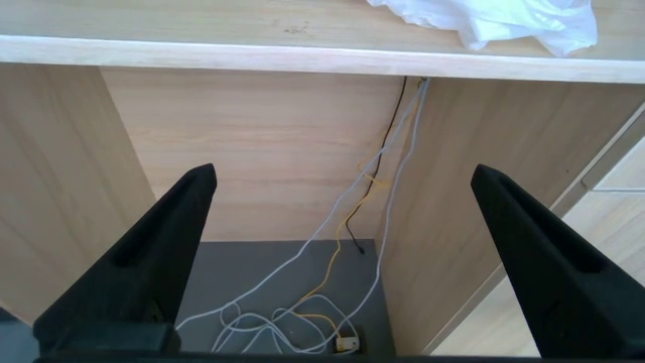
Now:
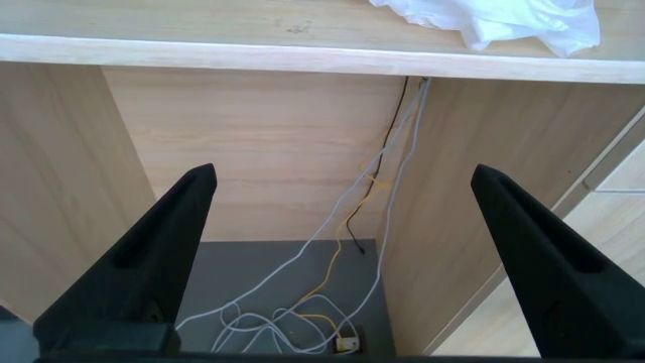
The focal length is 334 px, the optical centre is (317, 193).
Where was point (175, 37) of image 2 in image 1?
[173, 38]
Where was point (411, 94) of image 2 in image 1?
[410, 93]
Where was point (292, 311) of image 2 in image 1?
[292, 311]
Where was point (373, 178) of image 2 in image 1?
[372, 178]
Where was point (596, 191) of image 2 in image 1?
[594, 190]
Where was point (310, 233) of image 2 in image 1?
[310, 233]
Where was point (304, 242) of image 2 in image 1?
[304, 242]
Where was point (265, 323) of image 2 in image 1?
[265, 323]
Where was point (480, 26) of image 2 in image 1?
[477, 26]
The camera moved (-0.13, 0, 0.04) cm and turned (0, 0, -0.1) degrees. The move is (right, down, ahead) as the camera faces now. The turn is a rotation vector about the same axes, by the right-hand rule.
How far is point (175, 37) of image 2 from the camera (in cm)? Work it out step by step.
Same point in image 1: (173, 38)
Lens distortion: small
Corrected for the turn = (173, 38) rotated by (0, 0, 0.1) degrees = (173, 38)
Shift in x = 173 − 175 = -2 px, too small to triangulate
Depth ≈ 23.4 cm
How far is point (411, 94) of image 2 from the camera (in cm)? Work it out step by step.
Same point in image 1: (410, 93)
Lens distortion: small
Corrected for the turn = (410, 93) rotated by (0, 0, 0.1) degrees = (410, 93)
Shift in x = 410 − 411 = -1 px, too small to triangulate
Depth ≈ 76.9 cm
